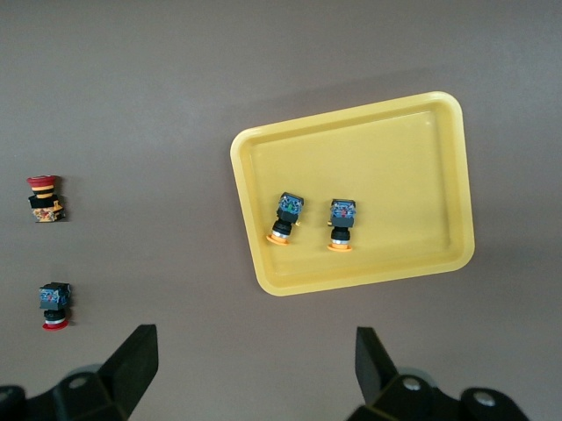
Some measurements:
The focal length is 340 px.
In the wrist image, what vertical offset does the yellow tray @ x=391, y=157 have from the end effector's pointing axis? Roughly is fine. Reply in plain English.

In end-effector coordinates, the vertical delta from the gripper's pointing axis to the yellow tray @ x=391, y=157 is 4 inches up.

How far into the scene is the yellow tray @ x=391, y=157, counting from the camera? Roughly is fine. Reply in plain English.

From the lens, the yellow tray @ x=391, y=157 is about 20 inches away.

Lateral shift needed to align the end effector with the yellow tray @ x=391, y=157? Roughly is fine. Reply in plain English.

In the left-right direction, the yellow tray @ x=391, y=157 is displaced from the claw by 7 inches to the right.

